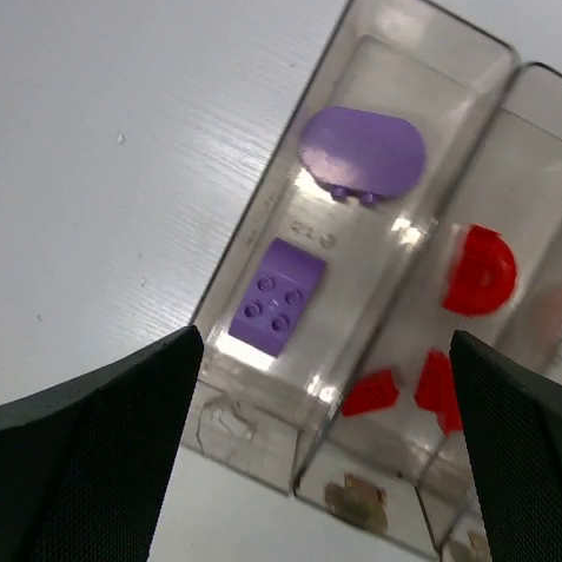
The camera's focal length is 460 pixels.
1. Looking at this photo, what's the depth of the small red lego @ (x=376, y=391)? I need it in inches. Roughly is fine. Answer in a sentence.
Relative to the camera, the small red lego @ (x=376, y=391) sits at a depth of 10 inches.
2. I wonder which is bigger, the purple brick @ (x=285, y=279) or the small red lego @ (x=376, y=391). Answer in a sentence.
Size-wise, of the purple brick @ (x=285, y=279) and the small red lego @ (x=376, y=391), the bigger one is the purple brick.
